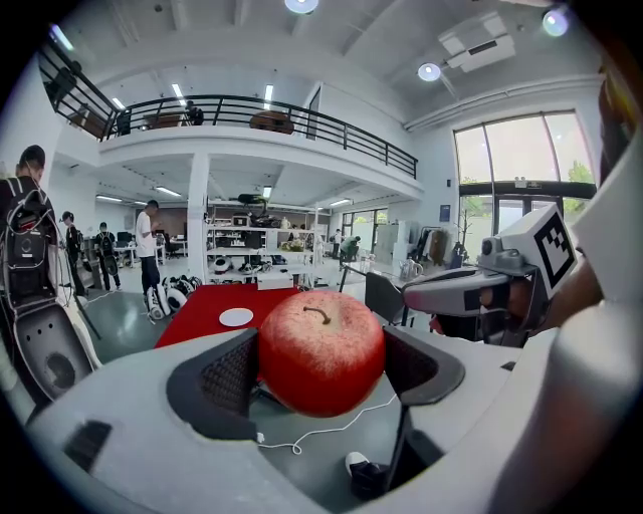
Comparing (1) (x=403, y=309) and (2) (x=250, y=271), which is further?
(2) (x=250, y=271)

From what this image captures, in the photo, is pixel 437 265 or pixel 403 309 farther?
pixel 437 265

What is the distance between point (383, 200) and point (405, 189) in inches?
63.91

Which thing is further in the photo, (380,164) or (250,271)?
(380,164)

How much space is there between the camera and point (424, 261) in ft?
11.975

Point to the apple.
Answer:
(323, 351)

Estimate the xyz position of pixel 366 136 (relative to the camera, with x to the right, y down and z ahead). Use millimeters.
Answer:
(1123, -2959, 3147)

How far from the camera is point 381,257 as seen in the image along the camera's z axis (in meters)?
5.053

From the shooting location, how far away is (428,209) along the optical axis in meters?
3.838

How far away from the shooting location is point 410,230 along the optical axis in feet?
13.464

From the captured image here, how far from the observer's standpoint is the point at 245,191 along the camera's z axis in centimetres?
498.0

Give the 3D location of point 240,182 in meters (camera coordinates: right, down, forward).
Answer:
(-2.451, -2.197, 4.055)

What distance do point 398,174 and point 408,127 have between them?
223.2 centimetres

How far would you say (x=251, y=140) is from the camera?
6.701 feet

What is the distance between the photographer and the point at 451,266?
307.1 centimetres

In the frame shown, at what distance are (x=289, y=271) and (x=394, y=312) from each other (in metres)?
2.119

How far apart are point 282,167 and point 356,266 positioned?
2.664 metres

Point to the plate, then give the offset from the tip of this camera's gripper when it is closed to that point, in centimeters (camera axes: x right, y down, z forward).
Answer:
(236, 317), offset (-40.3, 24.5, 51.6)

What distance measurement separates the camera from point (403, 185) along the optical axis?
3570 millimetres
